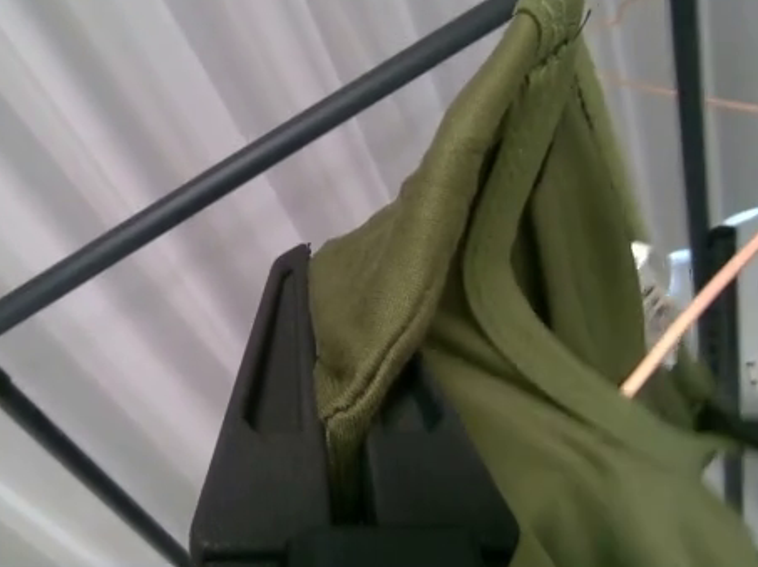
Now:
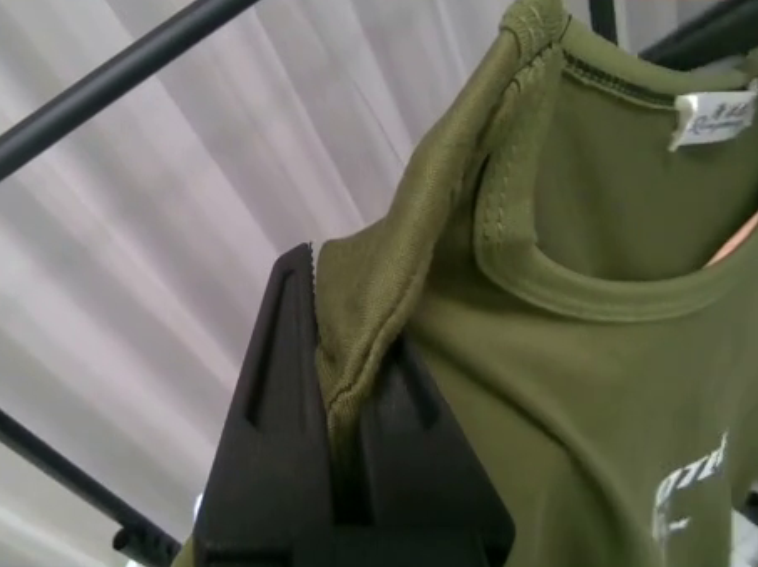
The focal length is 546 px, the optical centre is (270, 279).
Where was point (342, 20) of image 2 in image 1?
[420, 88]
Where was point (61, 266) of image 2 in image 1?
[134, 305]
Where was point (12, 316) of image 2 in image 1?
[85, 348]
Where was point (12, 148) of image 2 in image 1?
[133, 233]
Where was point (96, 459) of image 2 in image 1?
[147, 491]
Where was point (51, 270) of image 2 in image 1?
[125, 307]
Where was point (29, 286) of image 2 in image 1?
[103, 321]
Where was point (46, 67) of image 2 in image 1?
[140, 123]
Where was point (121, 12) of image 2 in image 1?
[213, 76]
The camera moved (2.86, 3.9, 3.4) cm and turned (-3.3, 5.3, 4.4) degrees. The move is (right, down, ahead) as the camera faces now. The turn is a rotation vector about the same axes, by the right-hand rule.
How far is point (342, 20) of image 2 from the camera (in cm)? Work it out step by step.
Same point in image 1: (420, 88)
Lens distortion: small
Without the rotation = (420, 88) rotated by (3.3, -5.3, -4.4) degrees = (353, 47)
Disparity in y = 47 - 20 = 27 px
Pixels from centre = 47 - 279 = -232 px
Depth = (focal length * move down - pixels from centre * move ahead) / disparity = (546 * 3.9 - (-232) * 3.4) / 27 = (2129.4 - (-788.8)) / 27 = 2918.2 / 27 = 108.1 cm
